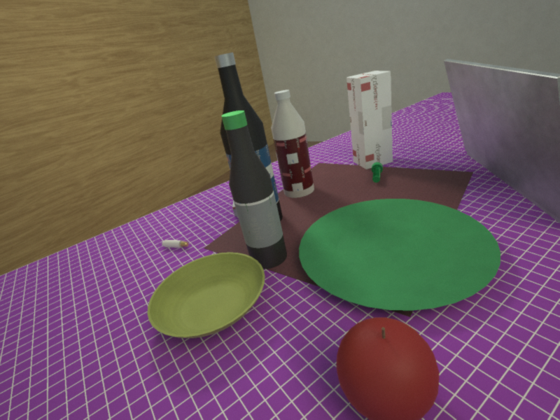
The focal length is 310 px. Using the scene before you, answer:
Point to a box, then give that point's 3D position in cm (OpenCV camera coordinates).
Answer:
(370, 117), at (20.3, -20.6, 69.5)

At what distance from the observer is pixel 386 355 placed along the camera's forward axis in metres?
0.237

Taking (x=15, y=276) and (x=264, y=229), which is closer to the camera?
(x=264, y=229)

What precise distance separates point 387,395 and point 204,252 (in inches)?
15.66

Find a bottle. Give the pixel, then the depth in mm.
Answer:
(291, 148), 631 mm

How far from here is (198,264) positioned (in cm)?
47.8

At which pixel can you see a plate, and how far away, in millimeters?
(400, 254), 444 millimeters

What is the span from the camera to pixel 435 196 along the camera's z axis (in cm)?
57.6

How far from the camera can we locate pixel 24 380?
1.238 feet

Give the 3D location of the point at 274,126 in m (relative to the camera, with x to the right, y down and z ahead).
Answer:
(-0.011, -0.169, 0.626)

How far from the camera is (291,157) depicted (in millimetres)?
640

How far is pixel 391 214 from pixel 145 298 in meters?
0.421

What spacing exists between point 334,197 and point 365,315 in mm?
319

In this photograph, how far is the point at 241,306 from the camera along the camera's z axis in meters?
0.413

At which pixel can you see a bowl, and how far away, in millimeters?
(206, 295), 446 millimeters

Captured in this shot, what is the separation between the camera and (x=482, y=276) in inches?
14.40

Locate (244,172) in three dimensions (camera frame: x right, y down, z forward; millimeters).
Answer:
(-47, -50, 413)

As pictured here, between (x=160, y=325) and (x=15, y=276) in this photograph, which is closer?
(x=160, y=325)

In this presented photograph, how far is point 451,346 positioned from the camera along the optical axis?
1.027ft

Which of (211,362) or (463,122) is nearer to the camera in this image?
(211,362)

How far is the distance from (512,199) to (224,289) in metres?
0.496
